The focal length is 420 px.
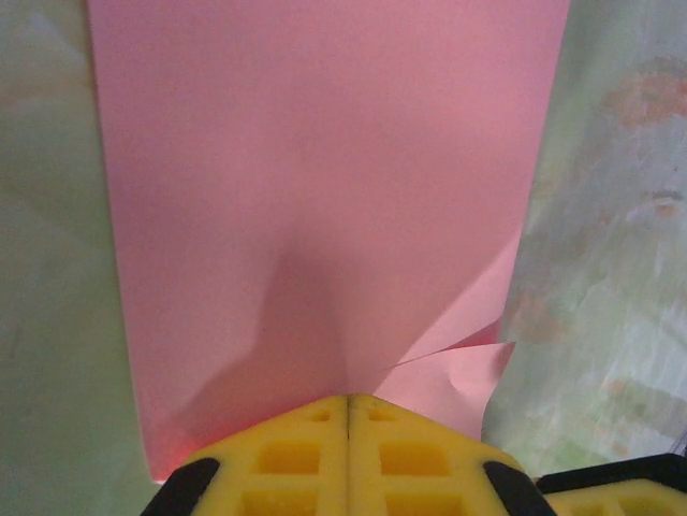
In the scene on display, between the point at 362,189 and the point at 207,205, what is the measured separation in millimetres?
32

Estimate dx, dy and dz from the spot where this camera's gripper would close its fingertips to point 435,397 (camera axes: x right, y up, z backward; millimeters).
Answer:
(25, -10, -24)

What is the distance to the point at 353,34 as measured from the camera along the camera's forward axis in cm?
7.5

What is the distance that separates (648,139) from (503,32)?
0.128 meters

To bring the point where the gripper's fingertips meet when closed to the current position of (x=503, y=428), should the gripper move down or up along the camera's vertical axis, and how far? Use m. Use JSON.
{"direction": "down", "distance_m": 0.033}

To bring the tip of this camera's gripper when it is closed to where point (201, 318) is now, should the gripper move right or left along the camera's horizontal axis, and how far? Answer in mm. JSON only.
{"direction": "left", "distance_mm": 24}

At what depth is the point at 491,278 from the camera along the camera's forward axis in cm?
12.5

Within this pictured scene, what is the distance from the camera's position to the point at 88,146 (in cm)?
5.3

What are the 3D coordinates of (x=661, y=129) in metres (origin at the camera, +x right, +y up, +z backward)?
(0.148, 0.060, -0.194)

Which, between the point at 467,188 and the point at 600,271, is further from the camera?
the point at 600,271

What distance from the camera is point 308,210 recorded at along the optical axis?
77 mm

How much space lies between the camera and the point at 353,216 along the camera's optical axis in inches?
3.33

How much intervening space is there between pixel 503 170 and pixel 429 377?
0.200 feet

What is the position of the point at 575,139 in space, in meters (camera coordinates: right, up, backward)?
(0.078, 0.040, -0.140)

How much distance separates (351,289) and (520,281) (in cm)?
7.3

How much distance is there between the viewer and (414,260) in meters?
0.100

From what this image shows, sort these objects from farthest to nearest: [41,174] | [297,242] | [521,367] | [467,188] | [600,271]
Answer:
[600,271] > [521,367] > [467,188] > [297,242] > [41,174]

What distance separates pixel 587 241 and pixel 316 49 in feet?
0.465

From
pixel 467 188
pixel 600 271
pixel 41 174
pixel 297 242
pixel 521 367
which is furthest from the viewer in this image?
pixel 600 271

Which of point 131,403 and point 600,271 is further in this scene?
point 600,271

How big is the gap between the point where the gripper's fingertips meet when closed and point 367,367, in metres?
0.007

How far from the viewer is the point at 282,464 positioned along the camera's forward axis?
0.237ft

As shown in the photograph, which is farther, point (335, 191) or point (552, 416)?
point (552, 416)

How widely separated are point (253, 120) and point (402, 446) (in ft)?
0.192

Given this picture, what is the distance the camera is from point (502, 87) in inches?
4.24

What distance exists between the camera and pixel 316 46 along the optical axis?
0.070 metres

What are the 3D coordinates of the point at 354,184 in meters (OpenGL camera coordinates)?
(0.002, 0.014, -0.083)
